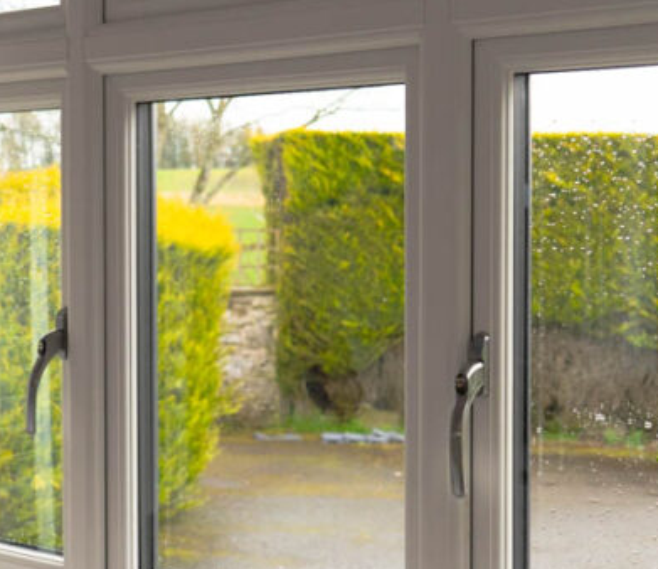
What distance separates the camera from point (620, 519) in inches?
59.3

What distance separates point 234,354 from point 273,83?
1.28 ft

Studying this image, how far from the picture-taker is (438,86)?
157cm

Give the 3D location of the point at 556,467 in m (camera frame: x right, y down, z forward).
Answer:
(0.27, 0.21, 1.55)

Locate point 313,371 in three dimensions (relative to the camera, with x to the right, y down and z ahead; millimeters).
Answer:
(-21, 117, 1778)

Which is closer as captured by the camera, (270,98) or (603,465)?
(603,465)

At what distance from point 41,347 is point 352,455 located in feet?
1.79

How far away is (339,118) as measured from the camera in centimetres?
173

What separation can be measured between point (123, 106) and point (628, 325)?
834 millimetres

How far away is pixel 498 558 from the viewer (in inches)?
62.0

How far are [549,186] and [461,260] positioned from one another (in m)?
0.13

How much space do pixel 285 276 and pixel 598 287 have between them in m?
0.48

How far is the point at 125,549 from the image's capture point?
1.96 metres

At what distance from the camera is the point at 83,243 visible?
1.95m

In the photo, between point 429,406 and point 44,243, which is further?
point 44,243

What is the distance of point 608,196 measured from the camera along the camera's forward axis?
1.49 m

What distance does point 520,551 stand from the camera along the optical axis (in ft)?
5.20

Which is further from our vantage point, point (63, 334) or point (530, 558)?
point (63, 334)

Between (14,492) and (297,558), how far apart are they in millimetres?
568

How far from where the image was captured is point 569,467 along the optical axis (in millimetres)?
1543

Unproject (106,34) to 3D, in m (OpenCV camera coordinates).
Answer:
(-0.32, -0.36, 1.89)
